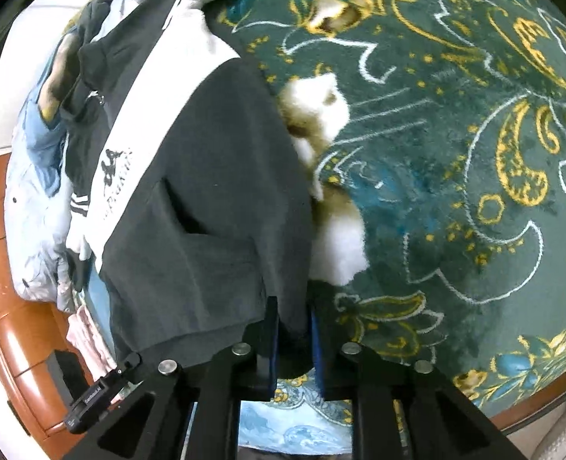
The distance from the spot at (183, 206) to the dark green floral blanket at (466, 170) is 170 millimeters.
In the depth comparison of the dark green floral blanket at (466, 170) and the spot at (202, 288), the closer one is the dark green floral blanket at (466, 170).
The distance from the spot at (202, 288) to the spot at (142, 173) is 111 millimeters.
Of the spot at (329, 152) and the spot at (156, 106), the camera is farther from the spot at (156, 106).
